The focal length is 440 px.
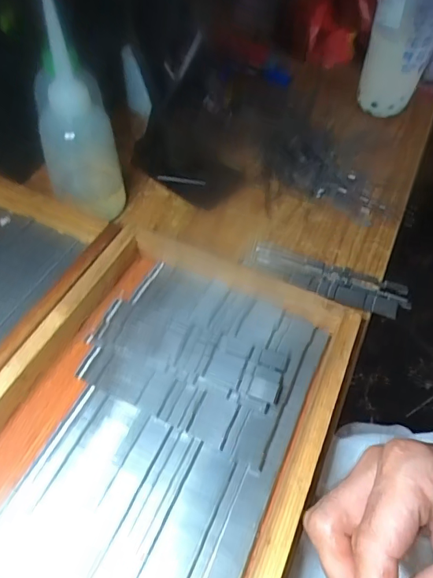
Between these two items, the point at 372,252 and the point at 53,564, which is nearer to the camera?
the point at 53,564

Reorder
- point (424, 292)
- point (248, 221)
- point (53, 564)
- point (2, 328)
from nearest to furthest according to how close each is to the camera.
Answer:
point (53, 564) → point (2, 328) → point (248, 221) → point (424, 292)

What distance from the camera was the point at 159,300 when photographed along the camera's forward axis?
0.343 m

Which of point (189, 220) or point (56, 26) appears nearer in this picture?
point (56, 26)

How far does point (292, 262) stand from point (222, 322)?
0.314ft

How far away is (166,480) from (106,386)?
0.245 ft

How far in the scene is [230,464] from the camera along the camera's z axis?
0.274 m

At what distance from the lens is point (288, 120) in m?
0.471

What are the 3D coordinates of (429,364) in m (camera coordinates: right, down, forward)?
(0.557, 0.197, 1.151)

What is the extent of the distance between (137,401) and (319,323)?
0.144m

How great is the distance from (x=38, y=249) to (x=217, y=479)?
23.9 centimetres

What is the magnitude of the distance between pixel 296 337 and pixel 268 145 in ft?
0.740

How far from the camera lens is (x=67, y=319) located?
30.1cm

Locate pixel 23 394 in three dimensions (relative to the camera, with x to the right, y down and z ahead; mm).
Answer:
(-124, 68, 279)

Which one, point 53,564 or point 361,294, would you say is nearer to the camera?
point 53,564

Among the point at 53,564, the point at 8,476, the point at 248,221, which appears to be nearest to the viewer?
the point at 53,564

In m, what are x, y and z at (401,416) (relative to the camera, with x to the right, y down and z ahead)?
(0.480, 0.329, 1.142)

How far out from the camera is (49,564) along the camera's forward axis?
24.0 centimetres

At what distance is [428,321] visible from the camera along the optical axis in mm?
1438

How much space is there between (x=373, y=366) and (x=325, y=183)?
2.688 ft

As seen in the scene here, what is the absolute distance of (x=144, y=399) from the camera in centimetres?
29.5

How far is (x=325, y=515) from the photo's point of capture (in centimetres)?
21.8

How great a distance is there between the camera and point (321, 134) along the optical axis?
19.16 inches
